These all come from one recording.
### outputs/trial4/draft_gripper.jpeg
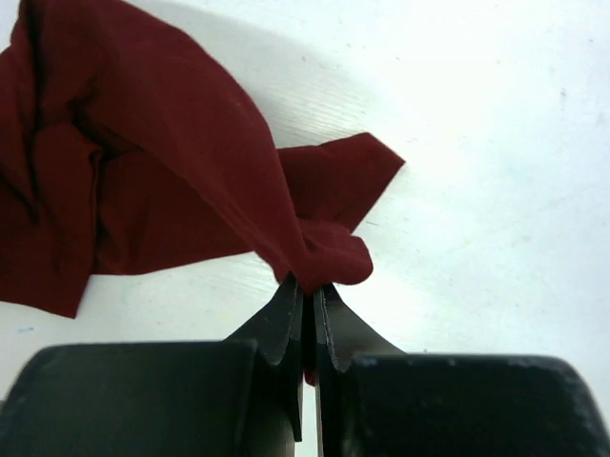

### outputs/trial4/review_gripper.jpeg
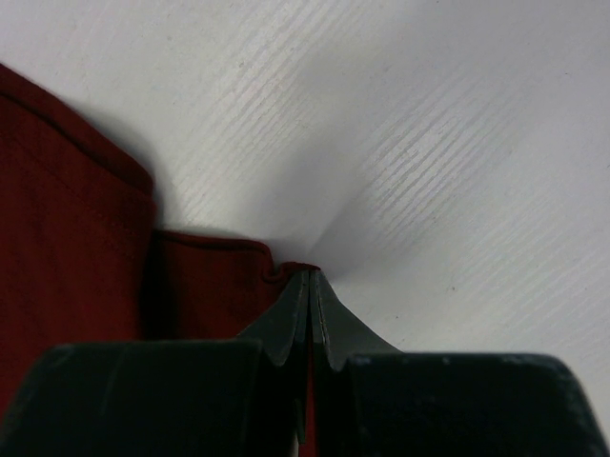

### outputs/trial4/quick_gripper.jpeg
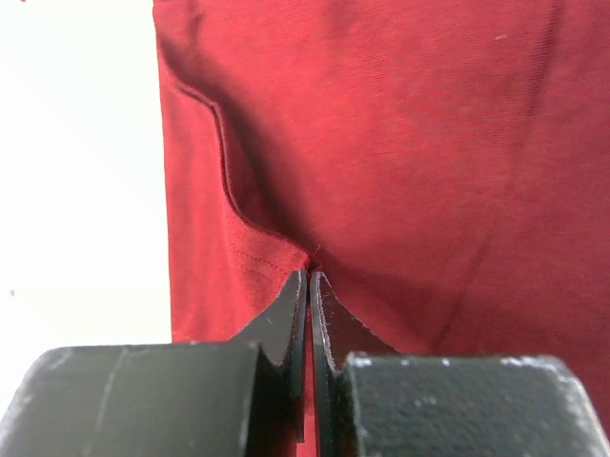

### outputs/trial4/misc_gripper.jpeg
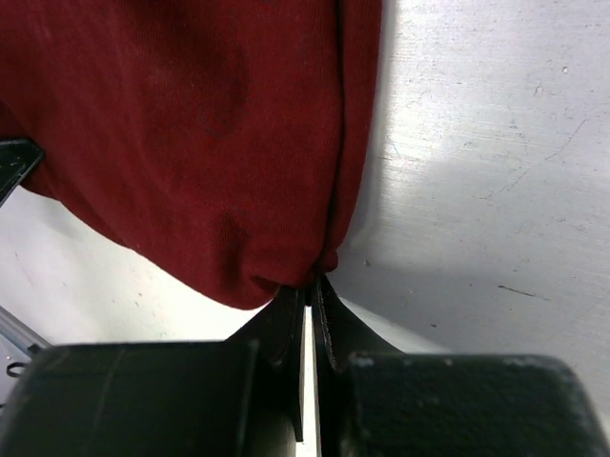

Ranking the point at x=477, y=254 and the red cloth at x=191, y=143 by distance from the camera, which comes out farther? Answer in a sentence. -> The red cloth at x=191, y=143 is further.
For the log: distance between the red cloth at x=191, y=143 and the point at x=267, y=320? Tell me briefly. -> Looks like 8.2 centimetres.
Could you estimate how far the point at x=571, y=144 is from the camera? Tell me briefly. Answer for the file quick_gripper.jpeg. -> Roughly 10.5 centimetres from the viewpoint.
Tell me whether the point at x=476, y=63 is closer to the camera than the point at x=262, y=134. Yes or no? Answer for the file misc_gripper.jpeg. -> Yes.
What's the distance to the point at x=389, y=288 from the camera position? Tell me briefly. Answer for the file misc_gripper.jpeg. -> Maybe 13.5 centimetres.
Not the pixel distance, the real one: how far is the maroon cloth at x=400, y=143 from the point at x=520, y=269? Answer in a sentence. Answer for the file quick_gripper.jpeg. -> My estimate is 5.9 centimetres.
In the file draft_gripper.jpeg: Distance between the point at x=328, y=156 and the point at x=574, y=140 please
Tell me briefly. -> About 22.8 centimetres apart.
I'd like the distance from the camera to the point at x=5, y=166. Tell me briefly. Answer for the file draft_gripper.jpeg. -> 30.6 centimetres.
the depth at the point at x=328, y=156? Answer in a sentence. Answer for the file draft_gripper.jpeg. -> Its depth is about 31.8 centimetres.
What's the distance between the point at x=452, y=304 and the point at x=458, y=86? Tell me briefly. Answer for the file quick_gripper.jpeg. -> Best guess: 7.5 centimetres.
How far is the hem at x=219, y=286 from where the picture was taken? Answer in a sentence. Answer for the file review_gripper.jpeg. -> The hem at x=219, y=286 sits about 15.0 centimetres away.
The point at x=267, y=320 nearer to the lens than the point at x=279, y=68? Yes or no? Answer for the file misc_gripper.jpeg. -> Yes.
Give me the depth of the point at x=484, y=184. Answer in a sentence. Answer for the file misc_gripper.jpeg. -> The camera is 10.1 centimetres from the point at x=484, y=184.
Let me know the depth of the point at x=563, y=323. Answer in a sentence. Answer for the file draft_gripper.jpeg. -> That's 37.2 centimetres.
